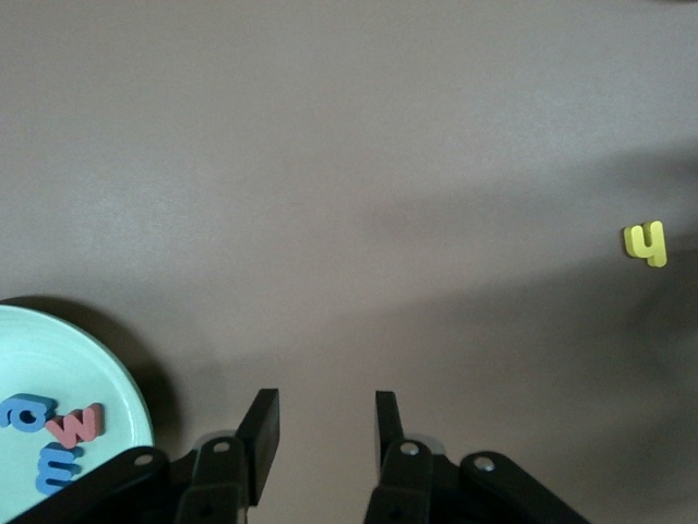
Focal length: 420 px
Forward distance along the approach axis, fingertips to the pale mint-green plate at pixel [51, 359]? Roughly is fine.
Around 0.13 meters to go.

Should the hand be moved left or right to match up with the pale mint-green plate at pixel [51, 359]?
left

